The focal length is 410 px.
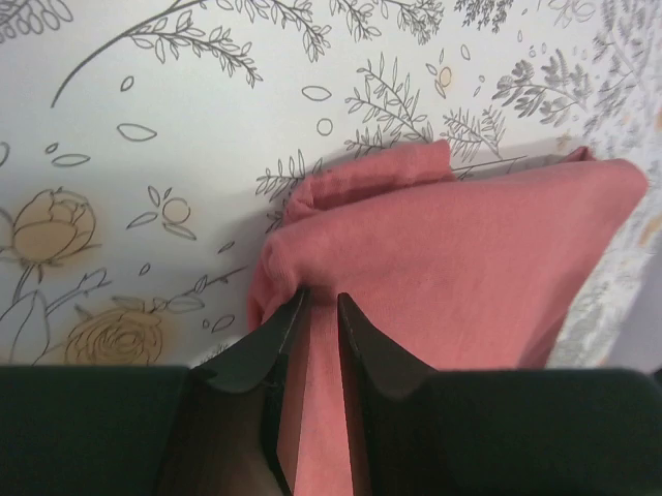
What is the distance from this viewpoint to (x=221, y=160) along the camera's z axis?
0.116 meters

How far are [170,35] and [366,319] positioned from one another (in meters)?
0.088

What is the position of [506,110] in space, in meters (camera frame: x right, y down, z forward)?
(0.090, -0.069, 0.197)

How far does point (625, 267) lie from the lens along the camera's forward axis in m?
0.470

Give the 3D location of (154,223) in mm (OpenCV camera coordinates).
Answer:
(-46, -8, 111)

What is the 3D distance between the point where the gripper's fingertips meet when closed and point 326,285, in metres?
0.009

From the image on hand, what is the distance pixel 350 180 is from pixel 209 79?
0.058m

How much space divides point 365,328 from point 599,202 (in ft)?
0.687

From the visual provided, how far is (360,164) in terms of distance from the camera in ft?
0.471

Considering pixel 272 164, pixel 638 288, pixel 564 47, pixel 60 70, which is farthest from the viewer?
pixel 638 288

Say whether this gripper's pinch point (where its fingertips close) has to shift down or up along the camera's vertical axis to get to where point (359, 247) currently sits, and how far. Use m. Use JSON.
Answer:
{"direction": "up", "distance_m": 0.020}

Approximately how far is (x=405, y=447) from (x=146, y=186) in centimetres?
9.3

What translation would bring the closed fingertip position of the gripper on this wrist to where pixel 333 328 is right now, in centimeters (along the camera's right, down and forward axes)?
(0.5, 1.1, 0.7)

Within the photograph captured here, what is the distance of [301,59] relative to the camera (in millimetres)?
120

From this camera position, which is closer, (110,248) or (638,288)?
(110,248)

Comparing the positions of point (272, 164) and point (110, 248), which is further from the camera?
point (272, 164)

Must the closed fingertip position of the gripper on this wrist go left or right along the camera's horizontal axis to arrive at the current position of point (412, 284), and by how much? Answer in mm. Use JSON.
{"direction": "right", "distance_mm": 40}

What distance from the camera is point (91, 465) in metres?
0.029

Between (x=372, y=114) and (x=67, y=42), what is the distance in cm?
9.4

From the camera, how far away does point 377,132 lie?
0.491 feet

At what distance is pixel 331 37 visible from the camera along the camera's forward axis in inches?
4.86

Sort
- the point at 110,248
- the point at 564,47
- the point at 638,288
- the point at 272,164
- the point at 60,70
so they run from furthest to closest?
1. the point at 638,288
2. the point at 564,47
3. the point at 272,164
4. the point at 110,248
5. the point at 60,70

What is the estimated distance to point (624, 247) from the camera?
1.432 ft

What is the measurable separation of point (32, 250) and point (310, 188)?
7.9 cm

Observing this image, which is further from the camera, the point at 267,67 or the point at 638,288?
the point at 638,288

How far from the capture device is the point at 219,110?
0.111 meters

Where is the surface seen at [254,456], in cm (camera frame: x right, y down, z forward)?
(-1.0, 3.0, 5.9)
